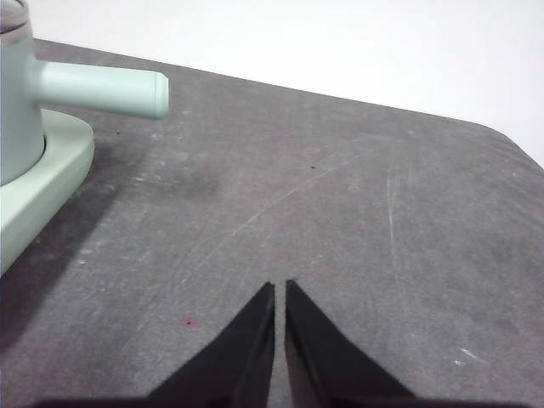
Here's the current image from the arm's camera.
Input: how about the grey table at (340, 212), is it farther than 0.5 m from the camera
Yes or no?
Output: No.
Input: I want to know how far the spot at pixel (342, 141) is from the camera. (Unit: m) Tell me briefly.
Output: Approximately 0.540 m.
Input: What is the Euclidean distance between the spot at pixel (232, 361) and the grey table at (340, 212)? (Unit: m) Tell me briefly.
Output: Around 0.321 m.
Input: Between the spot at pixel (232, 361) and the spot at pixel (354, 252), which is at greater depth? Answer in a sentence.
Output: The more distant is the spot at pixel (354, 252).
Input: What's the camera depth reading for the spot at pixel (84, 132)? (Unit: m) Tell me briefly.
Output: Roughly 0.309 m.
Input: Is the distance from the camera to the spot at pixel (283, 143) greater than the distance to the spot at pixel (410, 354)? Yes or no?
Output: Yes.
